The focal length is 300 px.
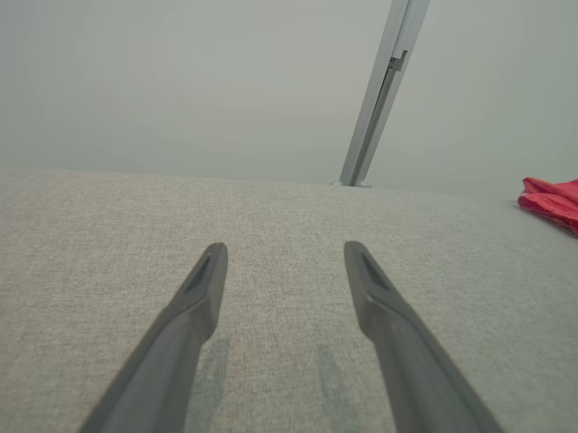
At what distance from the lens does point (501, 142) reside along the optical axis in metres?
0.67

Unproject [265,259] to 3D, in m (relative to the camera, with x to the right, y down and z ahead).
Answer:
(-0.014, 0.026, 0.178)

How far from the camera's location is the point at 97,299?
13.5cm

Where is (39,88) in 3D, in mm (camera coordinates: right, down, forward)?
(-371, -192, 432)

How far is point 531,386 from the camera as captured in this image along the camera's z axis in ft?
0.43

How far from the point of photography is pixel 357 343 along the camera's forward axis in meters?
0.14

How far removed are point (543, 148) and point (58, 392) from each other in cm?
95.4

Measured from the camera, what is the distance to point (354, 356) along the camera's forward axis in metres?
0.13

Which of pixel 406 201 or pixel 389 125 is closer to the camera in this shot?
pixel 406 201

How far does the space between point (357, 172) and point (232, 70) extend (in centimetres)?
32.3

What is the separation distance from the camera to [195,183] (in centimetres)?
27.6

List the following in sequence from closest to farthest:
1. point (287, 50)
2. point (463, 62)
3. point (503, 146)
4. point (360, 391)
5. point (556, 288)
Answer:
point (360, 391) → point (556, 288) → point (287, 50) → point (463, 62) → point (503, 146)

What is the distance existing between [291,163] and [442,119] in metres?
0.33

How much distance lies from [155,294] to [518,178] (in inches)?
35.38

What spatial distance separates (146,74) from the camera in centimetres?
45.4

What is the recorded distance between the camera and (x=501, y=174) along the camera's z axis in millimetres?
722

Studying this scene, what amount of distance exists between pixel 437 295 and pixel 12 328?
213 mm

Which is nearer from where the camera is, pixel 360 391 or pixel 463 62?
pixel 360 391

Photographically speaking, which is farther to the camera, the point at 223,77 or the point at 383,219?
the point at 223,77

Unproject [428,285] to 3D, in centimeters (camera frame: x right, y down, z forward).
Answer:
(8.8, 4.4, 18.2)

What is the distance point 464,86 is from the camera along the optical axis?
57.8 cm

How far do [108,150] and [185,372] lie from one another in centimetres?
53.9

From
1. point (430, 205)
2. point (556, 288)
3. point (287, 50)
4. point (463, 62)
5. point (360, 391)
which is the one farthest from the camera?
point (463, 62)
